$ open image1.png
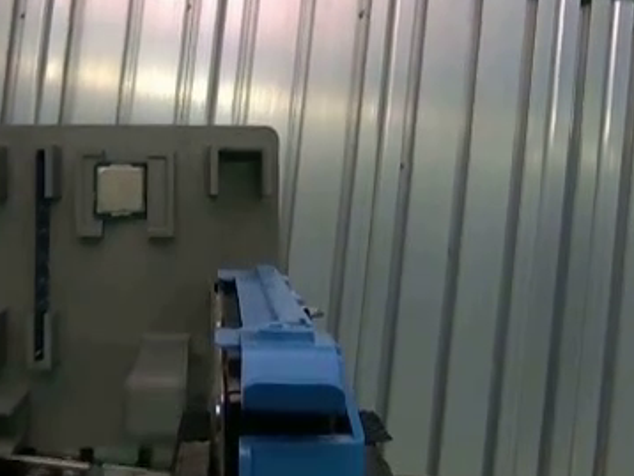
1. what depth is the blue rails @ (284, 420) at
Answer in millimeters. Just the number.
125
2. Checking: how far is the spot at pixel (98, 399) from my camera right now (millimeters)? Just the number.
470
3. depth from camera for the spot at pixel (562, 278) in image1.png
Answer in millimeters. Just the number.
525
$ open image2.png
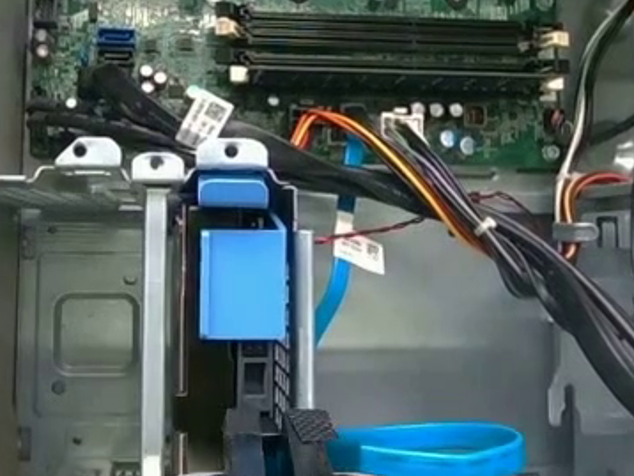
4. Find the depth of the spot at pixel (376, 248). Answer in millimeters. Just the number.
275
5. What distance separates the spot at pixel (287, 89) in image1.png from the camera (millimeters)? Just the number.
484
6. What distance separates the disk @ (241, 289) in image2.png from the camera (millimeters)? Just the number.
169
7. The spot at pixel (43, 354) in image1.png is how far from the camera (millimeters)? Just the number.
449
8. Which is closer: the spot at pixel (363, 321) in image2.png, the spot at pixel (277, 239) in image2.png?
spot at pixel (277, 239) in image2.png
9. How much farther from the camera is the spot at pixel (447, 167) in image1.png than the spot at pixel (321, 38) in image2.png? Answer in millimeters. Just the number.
196
